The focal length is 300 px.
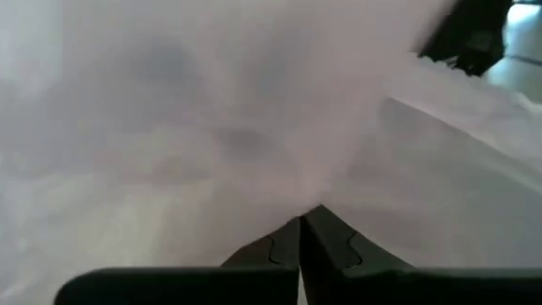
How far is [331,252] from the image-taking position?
0.215 feet

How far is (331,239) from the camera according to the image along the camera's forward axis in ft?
0.232

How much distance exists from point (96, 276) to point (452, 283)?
4.1cm

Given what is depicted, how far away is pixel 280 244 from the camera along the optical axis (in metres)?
0.067

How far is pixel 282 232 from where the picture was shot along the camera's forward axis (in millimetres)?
75

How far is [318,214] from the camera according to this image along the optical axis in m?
0.086

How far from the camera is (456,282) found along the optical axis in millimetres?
35

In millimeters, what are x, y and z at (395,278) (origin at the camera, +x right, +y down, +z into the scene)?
(17, 17, 40)

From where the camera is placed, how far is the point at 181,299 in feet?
0.114

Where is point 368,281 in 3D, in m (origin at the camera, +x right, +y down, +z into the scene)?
(0.016, 0.021, 0.048)

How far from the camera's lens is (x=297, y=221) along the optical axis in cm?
8.0

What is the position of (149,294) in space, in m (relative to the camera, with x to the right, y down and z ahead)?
(-0.014, 0.016, 0.034)

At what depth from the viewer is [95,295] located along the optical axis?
0.034m
